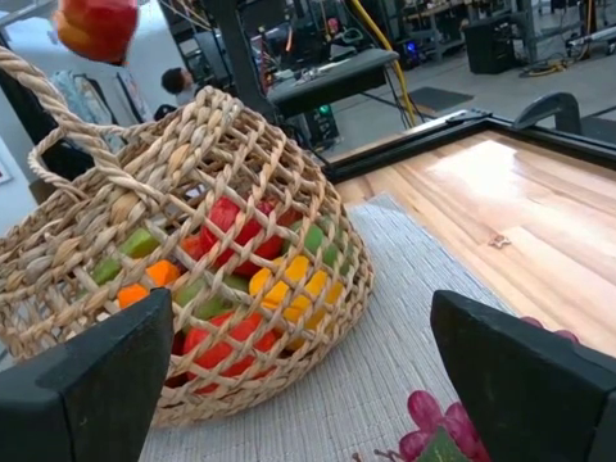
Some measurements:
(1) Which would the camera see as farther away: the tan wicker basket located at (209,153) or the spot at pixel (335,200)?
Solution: I think the spot at pixel (335,200).
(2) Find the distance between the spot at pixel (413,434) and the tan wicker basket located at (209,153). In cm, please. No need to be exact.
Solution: approx 20 centimeters
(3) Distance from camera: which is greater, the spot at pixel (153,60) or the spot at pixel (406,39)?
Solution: Looks like the spot at pixel (406,39).
